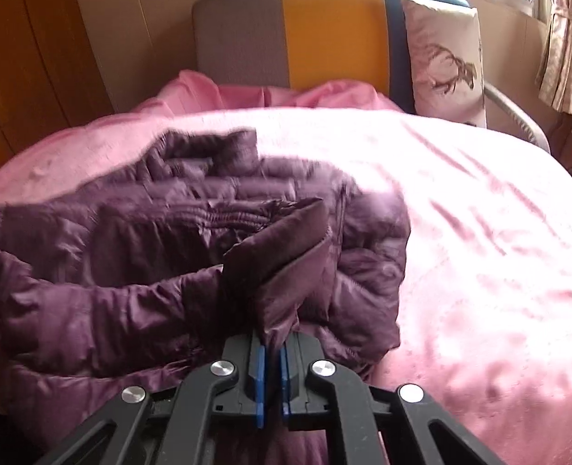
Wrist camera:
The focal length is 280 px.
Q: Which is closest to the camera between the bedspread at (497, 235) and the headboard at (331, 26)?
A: the bedspread
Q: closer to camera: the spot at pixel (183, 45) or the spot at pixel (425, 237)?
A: the spot at pixel (425, 237)
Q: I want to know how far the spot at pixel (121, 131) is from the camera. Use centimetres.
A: 57.9 centimeters
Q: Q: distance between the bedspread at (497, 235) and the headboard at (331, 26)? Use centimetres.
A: 96.1 centimeters
